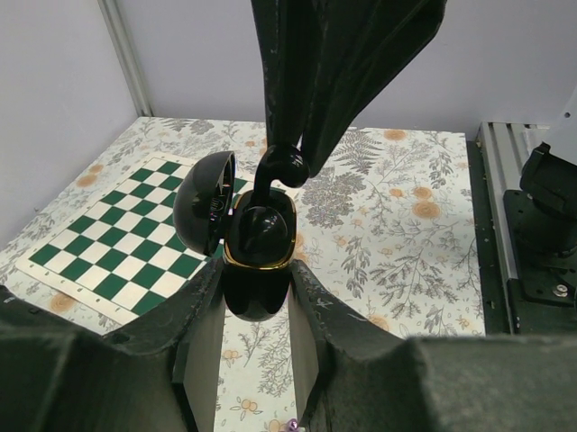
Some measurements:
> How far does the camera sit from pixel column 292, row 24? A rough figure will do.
123 millimeters
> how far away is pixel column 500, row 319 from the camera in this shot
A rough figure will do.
456 millimeters
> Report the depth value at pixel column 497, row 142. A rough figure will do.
704 millimeters
